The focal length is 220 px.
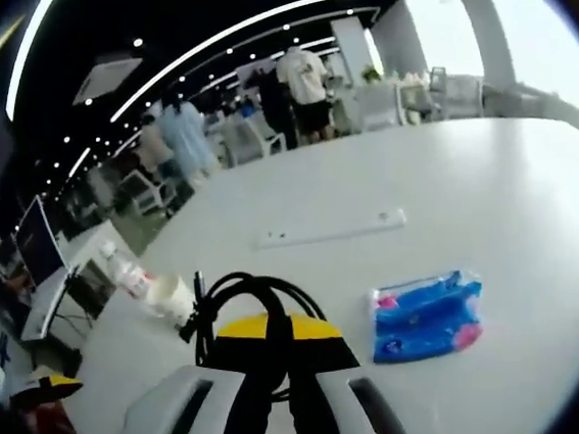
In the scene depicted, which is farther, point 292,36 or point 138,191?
point 292,36

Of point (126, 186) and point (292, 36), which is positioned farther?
point (292, 36)

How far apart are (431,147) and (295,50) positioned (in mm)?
2138

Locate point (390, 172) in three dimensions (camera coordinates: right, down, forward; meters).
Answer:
(0.253, -0.113, 0.494)

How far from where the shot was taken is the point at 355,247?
33.5 centimetres

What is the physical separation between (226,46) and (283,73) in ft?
10.06

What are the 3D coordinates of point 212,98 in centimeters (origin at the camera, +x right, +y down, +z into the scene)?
(-116.4, -184.6, 284.9)

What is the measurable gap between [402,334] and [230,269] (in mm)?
316

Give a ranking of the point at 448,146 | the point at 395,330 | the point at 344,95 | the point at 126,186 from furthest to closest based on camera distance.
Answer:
the point at 344,95
the point at 126,186
the point at 448,146
the point at 395,330

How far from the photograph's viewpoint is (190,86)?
13.291 ft

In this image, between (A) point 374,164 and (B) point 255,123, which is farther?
(B) point 255,123

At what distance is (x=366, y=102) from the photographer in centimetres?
167.9

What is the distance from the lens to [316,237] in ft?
1.28

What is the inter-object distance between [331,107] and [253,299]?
2619 millimetres

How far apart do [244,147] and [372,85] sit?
1516mm

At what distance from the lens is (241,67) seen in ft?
8.00

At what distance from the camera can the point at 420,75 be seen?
210.8 cm

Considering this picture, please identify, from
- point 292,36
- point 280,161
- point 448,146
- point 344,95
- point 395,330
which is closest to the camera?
point 395,330

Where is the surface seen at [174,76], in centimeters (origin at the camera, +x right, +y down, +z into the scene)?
(-261.0, -328.4, 369.5)

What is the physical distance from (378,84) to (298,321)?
2.06 m

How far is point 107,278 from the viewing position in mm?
1308

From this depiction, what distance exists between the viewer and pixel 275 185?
65.5 cm

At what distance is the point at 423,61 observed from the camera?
8.610 feet
